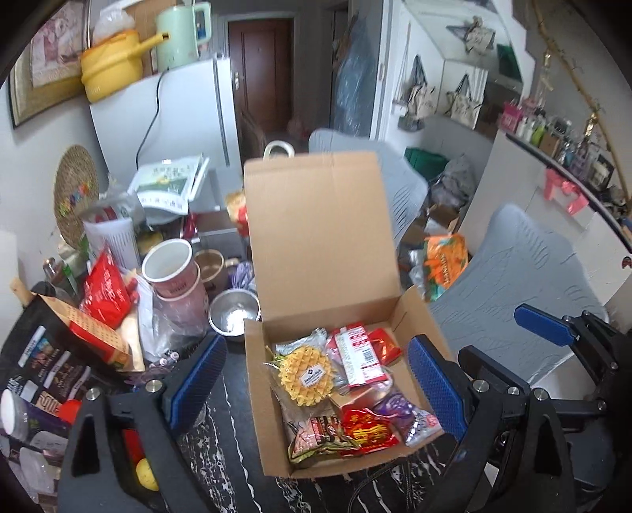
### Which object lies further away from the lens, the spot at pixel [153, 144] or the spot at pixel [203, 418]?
The spot at pixel [153, 144].

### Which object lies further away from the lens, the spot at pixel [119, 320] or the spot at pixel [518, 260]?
The spot at pixel [518, 260].

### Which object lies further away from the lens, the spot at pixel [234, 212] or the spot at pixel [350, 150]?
The spot at pixel [350, 150].

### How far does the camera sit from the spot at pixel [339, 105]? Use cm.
165.4 cm.

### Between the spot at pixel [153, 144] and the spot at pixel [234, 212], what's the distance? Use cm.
59.1 cm.

